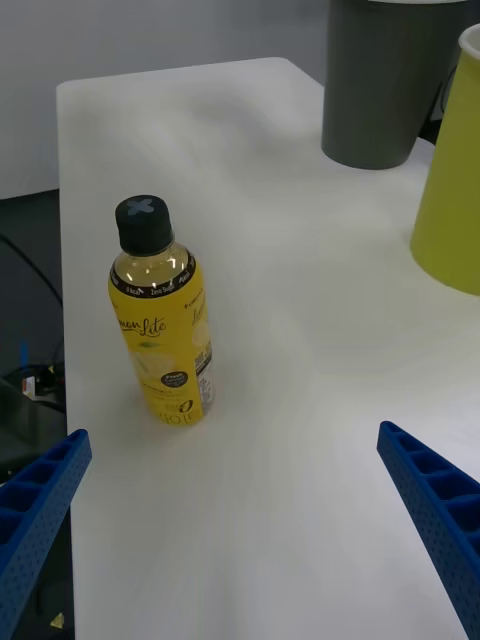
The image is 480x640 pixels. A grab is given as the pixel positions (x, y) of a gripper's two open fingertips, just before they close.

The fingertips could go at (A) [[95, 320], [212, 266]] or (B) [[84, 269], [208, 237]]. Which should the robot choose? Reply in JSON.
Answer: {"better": "B", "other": "misses"}

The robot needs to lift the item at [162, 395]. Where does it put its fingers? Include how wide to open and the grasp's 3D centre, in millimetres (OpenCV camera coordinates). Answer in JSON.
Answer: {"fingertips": [[95, 265], [202, 255]], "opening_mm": 64, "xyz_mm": [-52, -38, 235]}

